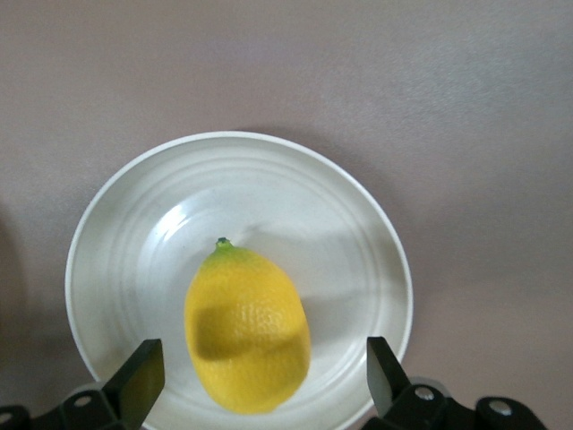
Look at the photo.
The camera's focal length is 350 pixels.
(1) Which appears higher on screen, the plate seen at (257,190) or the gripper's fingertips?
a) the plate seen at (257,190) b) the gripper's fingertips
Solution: a
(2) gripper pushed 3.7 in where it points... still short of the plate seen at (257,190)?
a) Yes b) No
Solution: b
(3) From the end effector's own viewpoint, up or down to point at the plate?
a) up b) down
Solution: a
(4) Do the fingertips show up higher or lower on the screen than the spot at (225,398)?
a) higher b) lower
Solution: a
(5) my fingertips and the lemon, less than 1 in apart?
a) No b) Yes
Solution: b
